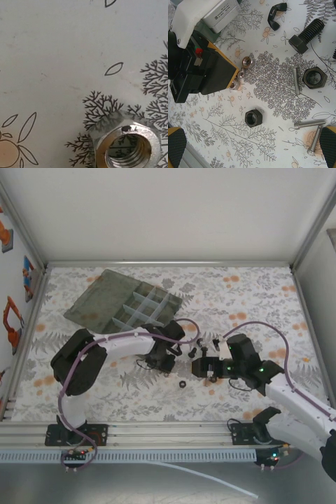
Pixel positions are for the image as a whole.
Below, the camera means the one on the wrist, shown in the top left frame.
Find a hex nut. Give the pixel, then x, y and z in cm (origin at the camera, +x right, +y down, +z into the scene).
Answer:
[126,150], at (1.3, 2.1, 9.0)

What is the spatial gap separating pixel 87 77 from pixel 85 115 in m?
0.011

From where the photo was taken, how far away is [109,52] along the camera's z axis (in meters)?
0.080

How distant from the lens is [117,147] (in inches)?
3.49

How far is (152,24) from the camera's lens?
3.16 inches

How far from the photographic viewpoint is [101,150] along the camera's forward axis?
0.078m

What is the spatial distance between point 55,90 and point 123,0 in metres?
0.029

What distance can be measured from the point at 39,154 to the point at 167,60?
0.046m

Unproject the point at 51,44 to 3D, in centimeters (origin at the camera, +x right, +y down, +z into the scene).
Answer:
(-0.9, -1.0, 7.6)

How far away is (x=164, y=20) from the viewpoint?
0.265 ft

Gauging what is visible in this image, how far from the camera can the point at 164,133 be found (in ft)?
0.297

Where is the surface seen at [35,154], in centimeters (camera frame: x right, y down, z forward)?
(-1.5, 2.2, 8.4)

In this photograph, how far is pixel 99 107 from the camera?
0.276ft

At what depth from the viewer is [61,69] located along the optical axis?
0.079 m
